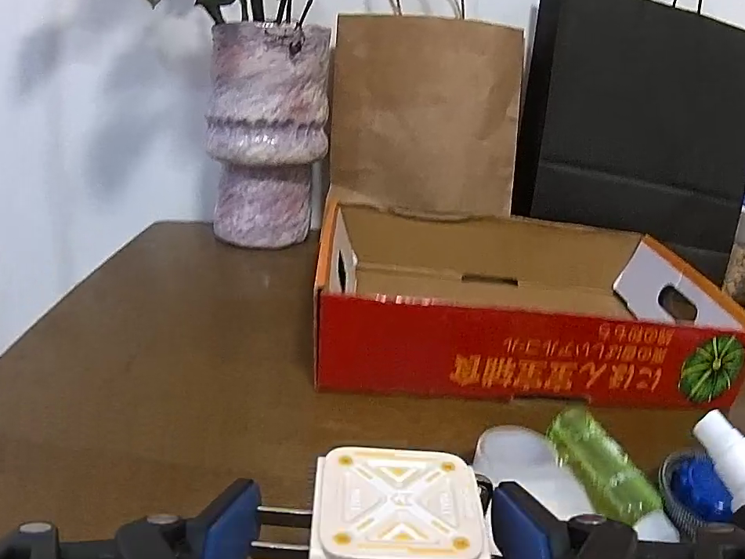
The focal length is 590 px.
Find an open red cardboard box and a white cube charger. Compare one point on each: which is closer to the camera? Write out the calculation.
Open red cardboard box: at (531, 365), depth ≈ 37.5 cm
White cube charger: at (394, 549), depth ≈ 12.3 cm
Depths: 12.3 < 37.5
Closer to the camera: white cube charger
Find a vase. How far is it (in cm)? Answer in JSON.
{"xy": [269, 161], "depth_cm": 55.7}
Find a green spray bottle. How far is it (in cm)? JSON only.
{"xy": [601, 467], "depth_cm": 28.8}
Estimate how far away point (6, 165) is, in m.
0.683
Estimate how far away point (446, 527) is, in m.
0.129
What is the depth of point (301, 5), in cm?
59.2
